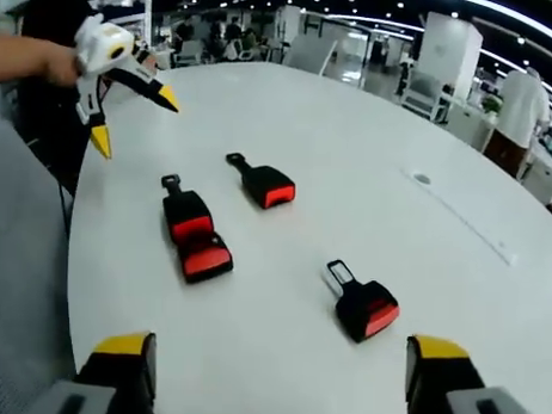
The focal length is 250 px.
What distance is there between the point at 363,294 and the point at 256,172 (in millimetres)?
221

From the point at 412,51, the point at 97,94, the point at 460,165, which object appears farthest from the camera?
the point at 412,51

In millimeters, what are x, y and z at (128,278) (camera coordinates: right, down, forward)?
(-156, 73, 227)

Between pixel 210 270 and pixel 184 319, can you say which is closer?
pixel 184 319

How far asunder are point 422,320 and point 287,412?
16.8 centimetres

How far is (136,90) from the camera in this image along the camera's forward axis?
0.30 metres

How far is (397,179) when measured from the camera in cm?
44.1

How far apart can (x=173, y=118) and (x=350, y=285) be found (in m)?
0.58

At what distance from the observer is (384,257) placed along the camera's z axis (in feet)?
0.93

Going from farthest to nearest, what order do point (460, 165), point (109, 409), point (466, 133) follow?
point (466, 133) → point (460, 165) → point (109, 409)

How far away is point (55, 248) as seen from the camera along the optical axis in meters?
0.24

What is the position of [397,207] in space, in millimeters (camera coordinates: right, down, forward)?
(192, -3, 369)

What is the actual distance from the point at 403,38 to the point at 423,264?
583.8 cm

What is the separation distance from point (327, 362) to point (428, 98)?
2.97m

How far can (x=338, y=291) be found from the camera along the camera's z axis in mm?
242

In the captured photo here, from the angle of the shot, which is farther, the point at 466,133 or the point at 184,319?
the point at 466,133

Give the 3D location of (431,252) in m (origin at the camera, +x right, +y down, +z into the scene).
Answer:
(0.216, 0.058, 0.297)

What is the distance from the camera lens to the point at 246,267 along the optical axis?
25.6cm

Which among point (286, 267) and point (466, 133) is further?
point (466, 133)

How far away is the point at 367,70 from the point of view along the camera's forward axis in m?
4.67

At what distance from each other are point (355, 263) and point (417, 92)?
9.561ft

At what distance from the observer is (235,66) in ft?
4.79

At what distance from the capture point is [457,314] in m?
0.22
